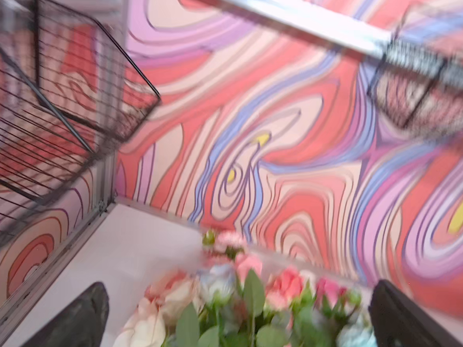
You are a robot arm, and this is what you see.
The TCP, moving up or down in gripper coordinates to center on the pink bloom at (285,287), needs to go 33.4 cm down.
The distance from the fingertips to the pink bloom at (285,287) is 43.0 cm.
